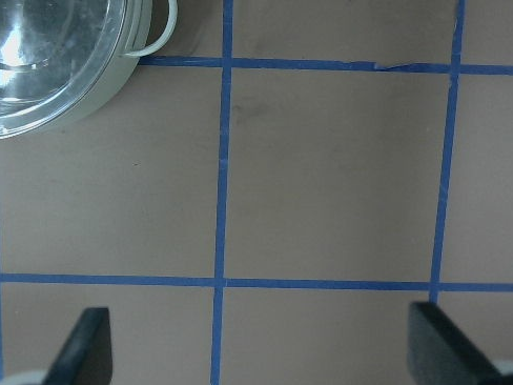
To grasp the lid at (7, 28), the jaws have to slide left.
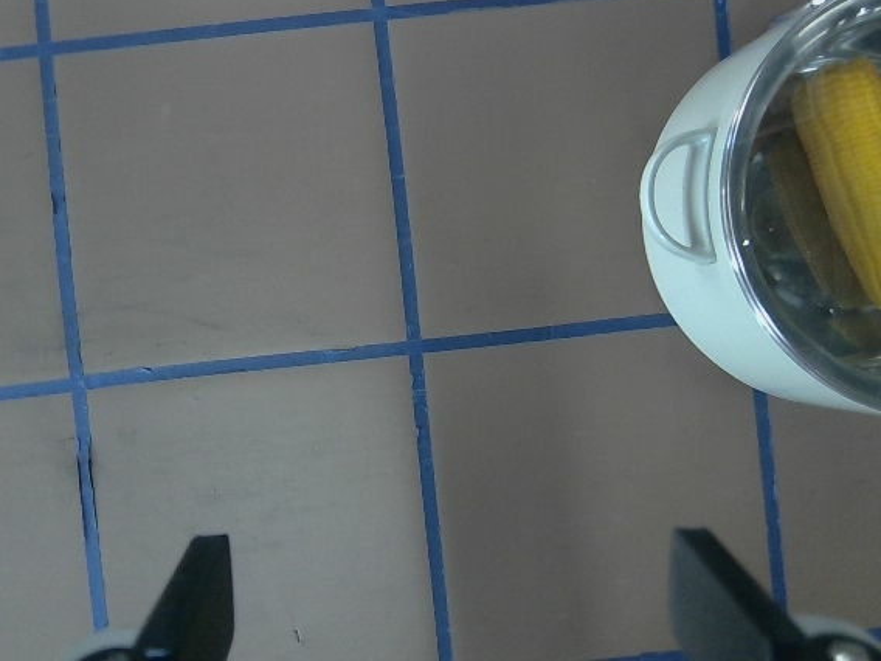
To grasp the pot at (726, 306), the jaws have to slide right.
